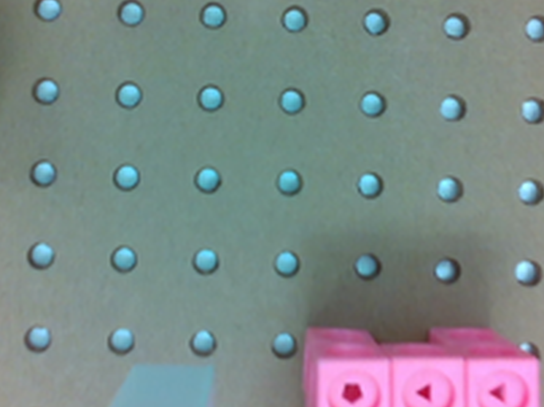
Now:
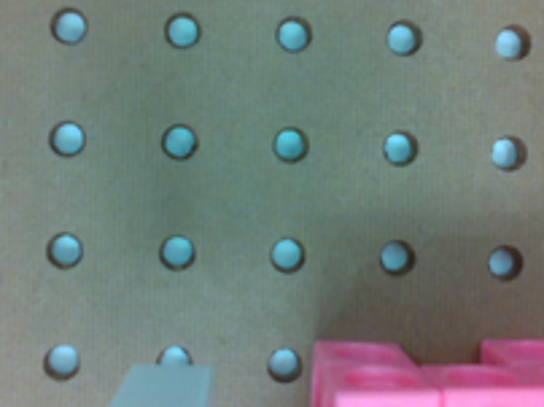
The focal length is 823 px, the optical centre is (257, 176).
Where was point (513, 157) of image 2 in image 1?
[454, 192]
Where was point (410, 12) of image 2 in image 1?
[378, 84]
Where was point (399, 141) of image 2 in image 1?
[370, 180]
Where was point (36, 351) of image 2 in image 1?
[102, 333]
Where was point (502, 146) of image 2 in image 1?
[445, 184]
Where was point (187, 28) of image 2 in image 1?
[214, 96]
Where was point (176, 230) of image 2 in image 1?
[205, 245]
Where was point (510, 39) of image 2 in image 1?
[451, 104]
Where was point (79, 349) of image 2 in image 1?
[133, 332]
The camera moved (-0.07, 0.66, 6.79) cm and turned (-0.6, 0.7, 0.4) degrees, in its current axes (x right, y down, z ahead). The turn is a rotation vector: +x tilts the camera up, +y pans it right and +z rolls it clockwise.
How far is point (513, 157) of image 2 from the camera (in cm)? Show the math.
In image 1: (454, 192)
Lens distortion: small
Without the rotation = (454, 192) rotated by (0.6, -0.7, -0.4) degrees = (443, 182)
Shift in x = 443 - 513 = -70 px
Pixels from centre = 443 - 257 = 186 px
Depth = (focal length × move right - pixels from centre × move ahead) / shift = (823 × (-0.07) - 186 × 6.79) / (-70) = (-57.61 - 1262.94) / (-70) = -1320.55 / (-70) = 18.9 cm
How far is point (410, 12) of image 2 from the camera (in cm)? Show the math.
In image 1: (378, 84)
Lens distortion: small
Without the rotation = (378, 84) rotated by (0.6, -0.7, -0.4) degrees = (367, 75)
Shift in y = 75 - 12 = 63 px
Pixels from centre = 75 - 176 = -101 px
Depth = (focal length × move down - pixels from centre × move ahead) / shift = (823 × 0.66 - (-101) × 6.79) / 63 = (543.18 - (-685.79)) / 63 = 1228.97 / 63 = 19.5 cm
